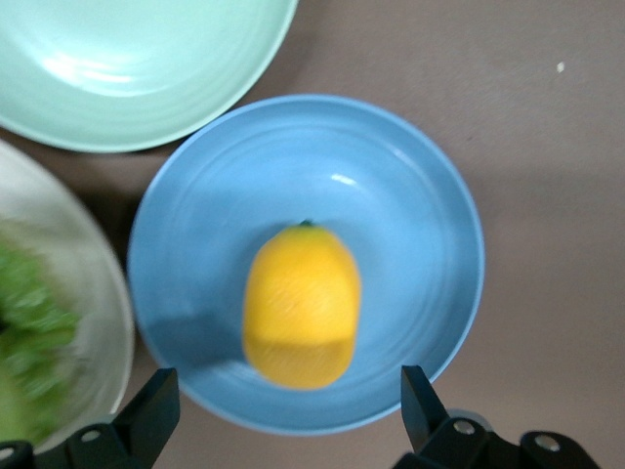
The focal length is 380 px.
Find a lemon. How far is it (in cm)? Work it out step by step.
Location: (301, 306)
Endpoints: (291, 388), (312, 225)
Span in the image = sqrt((312 - 291)^2 + (388 - 225)^2) = 164 px
Real span: about 8.3 cm
Depth = focal length * real span / span in the image = 380 * 8.3 / 164 = 19.2 cm
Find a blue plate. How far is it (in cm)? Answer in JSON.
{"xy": [410, 205], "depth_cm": 22.3}
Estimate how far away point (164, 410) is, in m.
0.13
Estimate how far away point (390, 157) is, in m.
0.22
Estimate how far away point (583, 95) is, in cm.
22.3
